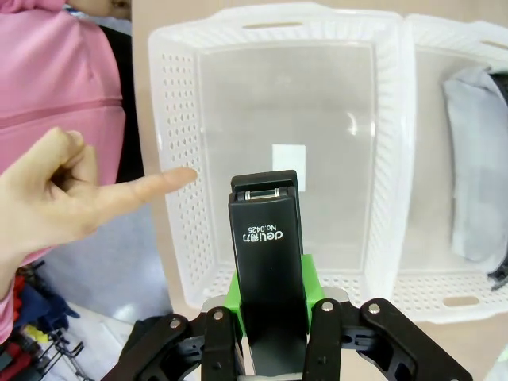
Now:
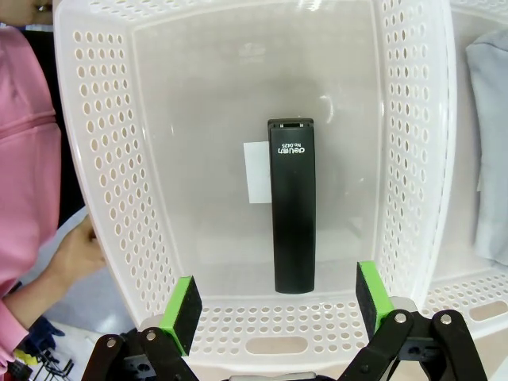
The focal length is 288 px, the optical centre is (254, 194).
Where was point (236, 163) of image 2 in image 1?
[266, 158]
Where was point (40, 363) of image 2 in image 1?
[51, 342]
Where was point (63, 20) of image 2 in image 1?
[155, 43]
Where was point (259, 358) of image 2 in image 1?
hidden
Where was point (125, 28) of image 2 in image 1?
[193, 53]
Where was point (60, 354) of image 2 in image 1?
[72, 335]
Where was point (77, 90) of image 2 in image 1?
[162, 95]
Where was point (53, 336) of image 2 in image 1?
[68, 317]
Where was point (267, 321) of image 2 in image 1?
hidden
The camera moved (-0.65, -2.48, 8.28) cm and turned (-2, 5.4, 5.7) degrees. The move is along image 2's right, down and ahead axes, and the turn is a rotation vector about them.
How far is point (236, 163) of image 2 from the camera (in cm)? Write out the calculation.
Match in image 1: (266, 158)
Lens distortion: small
With the camera's turn undone = (266, 158) rotated by (2, -5.4, -5.7) degrees = (235, 148)
Disparity in y = 148 − 163 = -15 px
Pixels from centre = 148 − 194 = -46 px
Depth = (focal length × move down − pixels from centre × move ahead) ÷ disparity = (288 × (-2.48) − (-46) × 8.28) ÷ (-15) = (-714.24 − (-380.88)) ÷ (-15) = -333.36 ÷ (-15) = 22.2 cm
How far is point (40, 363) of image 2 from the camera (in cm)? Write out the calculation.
Match in image 1: (51, 342)
Lens distortion: too large to triangulate
Estimated depth ≈ 196.8 cm
